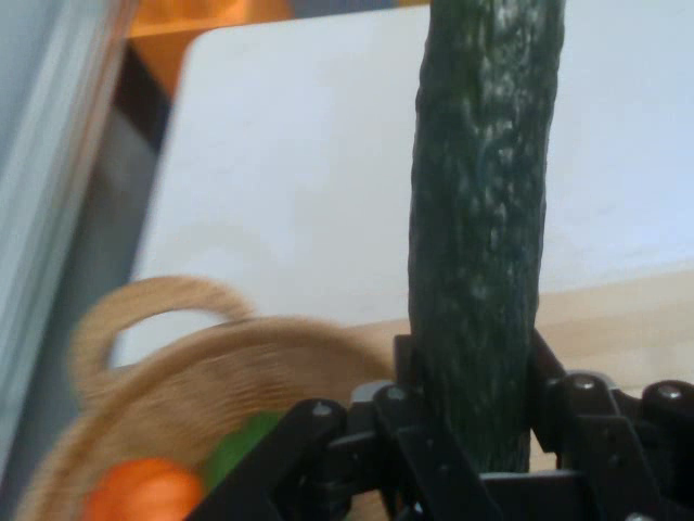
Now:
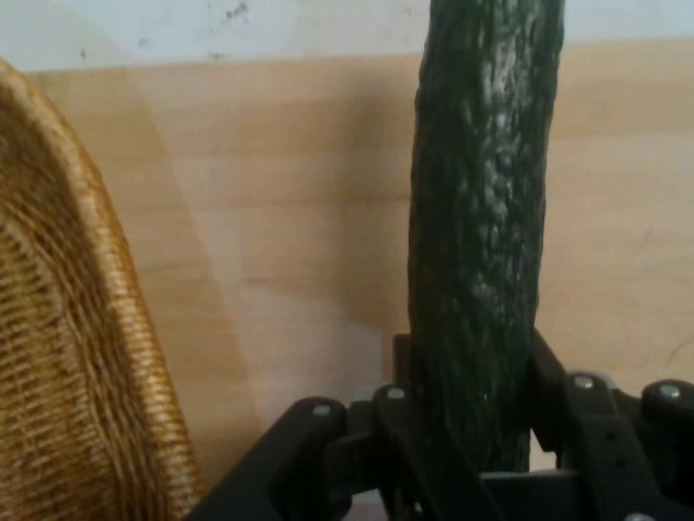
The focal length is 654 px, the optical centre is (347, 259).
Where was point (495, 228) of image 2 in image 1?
moved
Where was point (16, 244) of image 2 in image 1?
hidden
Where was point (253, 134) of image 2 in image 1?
hidden
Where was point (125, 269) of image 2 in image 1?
hidden
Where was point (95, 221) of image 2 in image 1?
hidden
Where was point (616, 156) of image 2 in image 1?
out of view
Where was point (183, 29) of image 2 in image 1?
hidden
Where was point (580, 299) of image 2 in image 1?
out of view
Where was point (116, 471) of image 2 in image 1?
out of view
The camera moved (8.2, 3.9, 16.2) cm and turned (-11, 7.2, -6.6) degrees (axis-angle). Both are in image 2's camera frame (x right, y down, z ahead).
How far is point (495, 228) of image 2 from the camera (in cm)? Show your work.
Match in image 1: it moved, so can't triangulate
Depth ~ 14.7 cm
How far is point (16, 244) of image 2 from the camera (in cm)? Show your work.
Match in image 1: hidden, so can't triangulate
Depth ~ 25.4 cm
